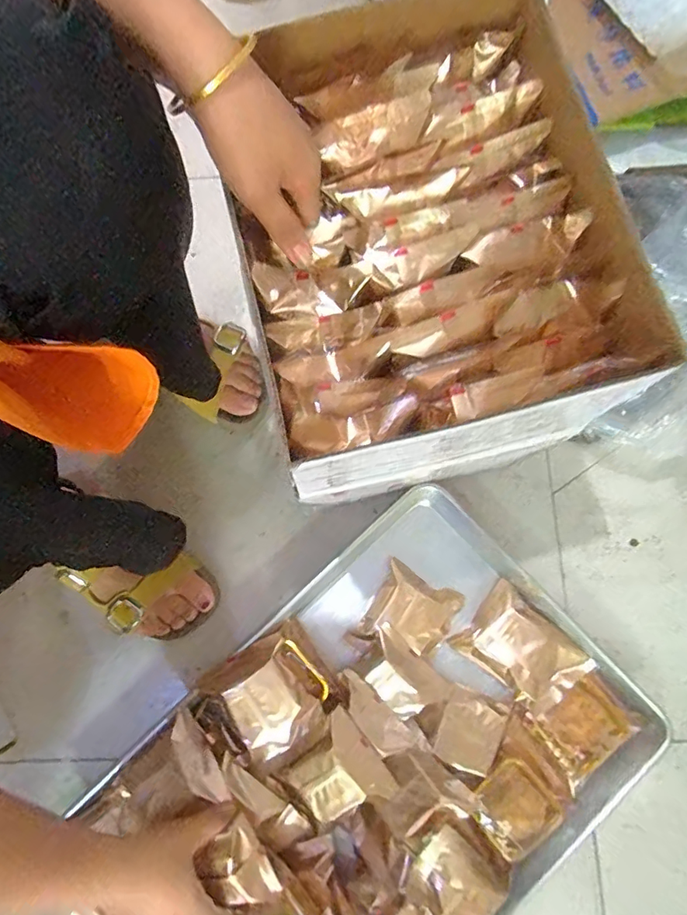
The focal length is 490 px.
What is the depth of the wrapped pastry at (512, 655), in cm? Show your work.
Edges: (480, 603), (570, 688)
True size ≈ 14.6 cm
Apparent size = √((570 - 480)² + (688 - 603)²) = 124 px
Distance from the camera = focal length · true size / apparent size = 490 · 14.6 / 124 = 57.7 cm
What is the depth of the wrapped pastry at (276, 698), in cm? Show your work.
Edges: (223, 736), (326, 666)
True size ≈ 14.5 cm
Apparent size = √((326 - 223)² + (736 - 666)²) = 125 px
Distance from the camera = focal length · true size / apparent size = 490 · 14.5 / 125 = 56.8 cm
